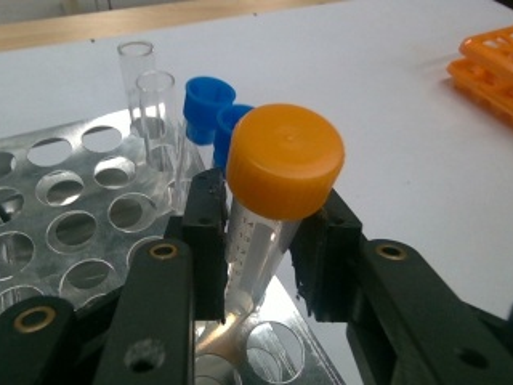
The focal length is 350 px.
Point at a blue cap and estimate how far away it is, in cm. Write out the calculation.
Location: (210, 93)
Endpoints: (187, 137), (217, 78)
Size in pixels = √((217 - 187)² + (137 - 78)²) = 66 px
Real size ≈ 1.8 cm
Depth = focal length × real size / size in pixels = 350 × 1.8 / 66 = 9.5 cm
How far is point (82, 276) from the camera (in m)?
0.122
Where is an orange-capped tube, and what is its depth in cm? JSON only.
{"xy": [290, 174], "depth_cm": 6.7}
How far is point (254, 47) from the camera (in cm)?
37.7
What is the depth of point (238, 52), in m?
0.367
